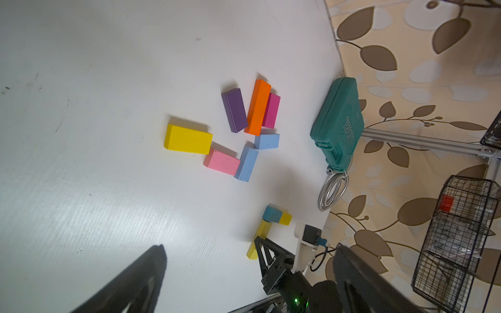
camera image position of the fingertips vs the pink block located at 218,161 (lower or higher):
lower
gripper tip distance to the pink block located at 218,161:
19.3 cm
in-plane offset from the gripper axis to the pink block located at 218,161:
left 5.0 cm, down 4.4 cm
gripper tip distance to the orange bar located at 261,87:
26.2 cm
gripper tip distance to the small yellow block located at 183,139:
17.4 cm
